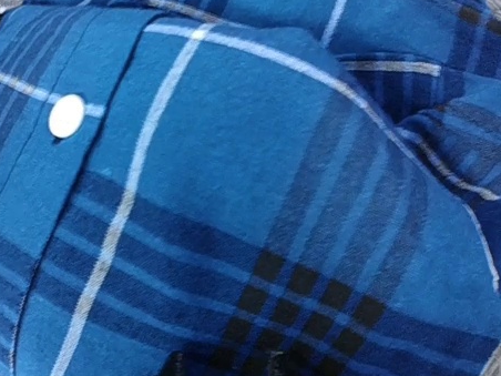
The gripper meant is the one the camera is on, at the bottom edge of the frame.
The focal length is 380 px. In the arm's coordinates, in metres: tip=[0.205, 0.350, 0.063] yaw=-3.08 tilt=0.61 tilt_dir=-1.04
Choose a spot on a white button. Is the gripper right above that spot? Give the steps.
White button: at (67, 114)
Spot straight below the gripper: (227, 366)
Offset right in the picture ≈ -0.046 m
Offset up in the picture ≈ 0.070 m
Picture right, in the arm's axes = (cos(yaw), sin(yaw)) = (cos(-3.08), sin(-3.08)) = (-0.998, -0.062)
Picture up, in the arm's axes = (-sin(yaw), cos(yaw)) = (0.062, -0.998)
Move = offset right × picture right + offset up × picture up = -0.046 × (-0.998, -0.062) + 0.070 × (0.062, -0.998) = (0.050, -0.067) m
Target = tip + move = (0.205, 0.350) + (0.050, -0.067) = (0.255, 0.283) m
Distance to move = √(0.050² + (-0.067)²) = 0.084 m
Lined up (within 0.02 m)? 0.084 ≥ 0.02, so no
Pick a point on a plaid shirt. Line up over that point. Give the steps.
Plaid shirt: at (316, 166)
Spot straight below the gripper: (227, 366)
Offset right in the picture ≈ 0.023 m
Offset up in the picture ≈ 0.053 m
Picture right, in the arm's axes = (cos(yaw), sin(yaw)) = (cos(-3.08), sin(-3.08)) = (-0.998, -0.062)
Picture up, in the arm's axes = (-sin(yaw), cos(yaw)) = (0.062, -0.998)
Move = offset right × picture right + offset up × picture up = 0.023 × (-0.998, -0.062) + 0.053 × (0.062, -0.998) = (-0.020, -0.054) m
Target = tip + move = (0.205, 0.350) + (-0.020, -0.054) = (0.185, 0.296) m
Distance to move = √((-0.020)² + (-0.054)²) = 0.058 m
Lined up before the move (within 0.02 m)? 0.058 ≥ 0.02, so no
